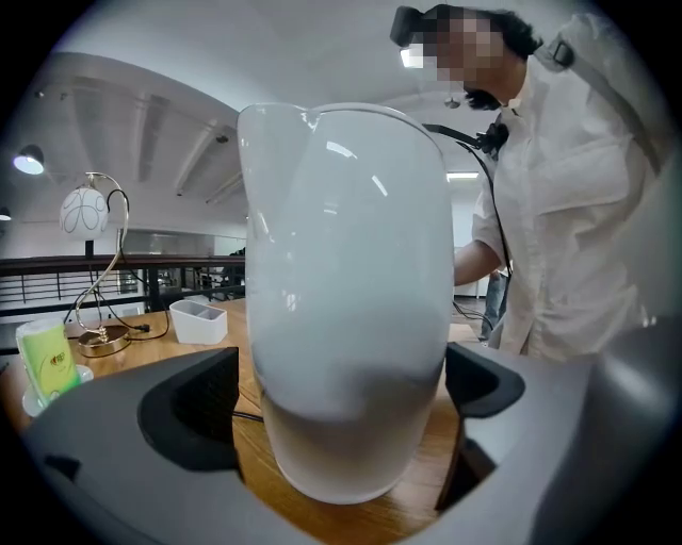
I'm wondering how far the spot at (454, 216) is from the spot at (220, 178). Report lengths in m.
~6.74 m
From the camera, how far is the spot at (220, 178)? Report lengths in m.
Looks like 3.60 m.
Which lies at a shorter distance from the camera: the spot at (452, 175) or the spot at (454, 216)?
The spot at (452, 175) is closer to the camera.
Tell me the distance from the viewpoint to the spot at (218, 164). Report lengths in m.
Roughly 3.04 m.
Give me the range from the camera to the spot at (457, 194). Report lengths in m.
Maybe 3.66 m.
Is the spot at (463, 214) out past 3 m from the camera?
Yes.
